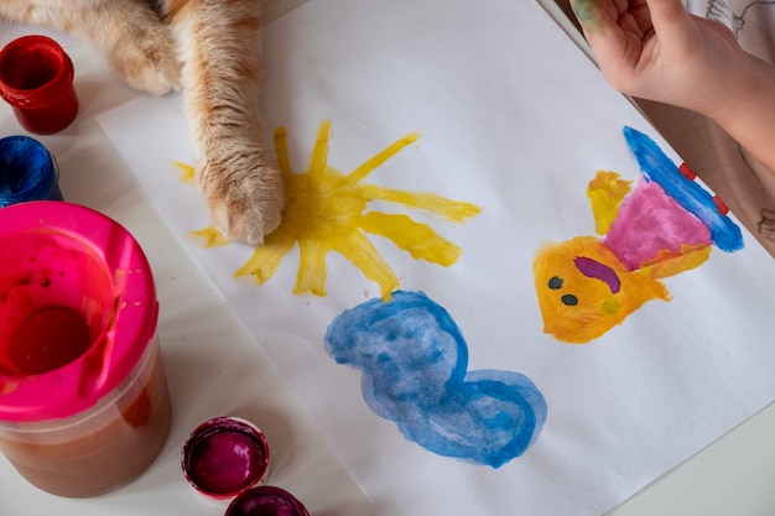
Input: how far away is the small round paint pot at [225, 457] from the camera in this shot
Options: 26 cm | 52 cm | 13 cm
Output: 52 cm
Input: Which one is less deep in the scene, the spot at [260, 363] or the spot at [282, 58]?
Options: the spot at [282, 58] | the spot at [260, 363]
Output: the spot at [260, 363]
Input: camera to the spot at [220, 374] distance pls
Options: 89 cm | 54 cm
Output: 54 cm
Input: What distance separates the spot at [185, 57] from the camera?
Options: 162 cm | 99 cm | 61 cm | 264 cm
Output: 61 cm
Input: how far is the small round paint pot at [225, 457] from the spot at [220, 374] in real life
Options: 4 cm | 6 cm | 2 cm
Output: 4 cm
Input: Between the spot at [282, 58] and the spot at [185, 57], what's the distance?
Options: 5 cm | 10 cm
Output: 5 cm
